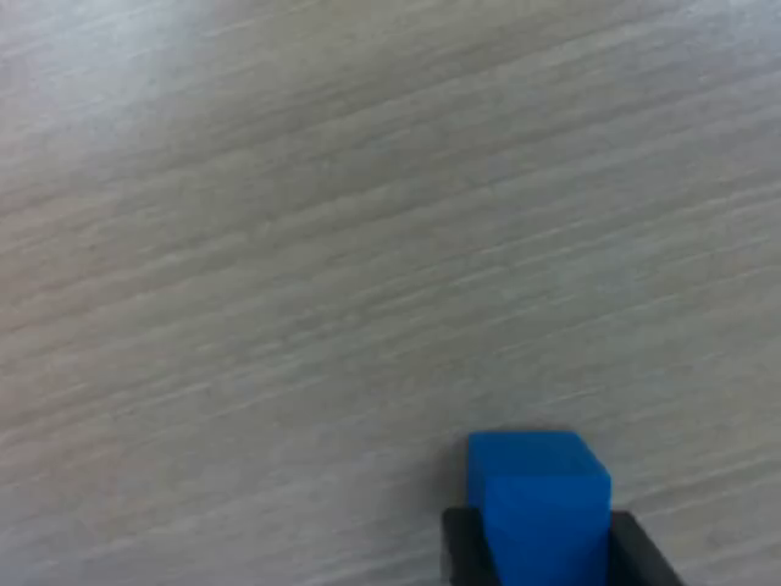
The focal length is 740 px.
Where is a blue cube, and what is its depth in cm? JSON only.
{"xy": [538, 487], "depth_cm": 14.6}
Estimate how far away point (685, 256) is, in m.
0.170
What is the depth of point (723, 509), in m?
0.180
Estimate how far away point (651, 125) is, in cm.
16.4
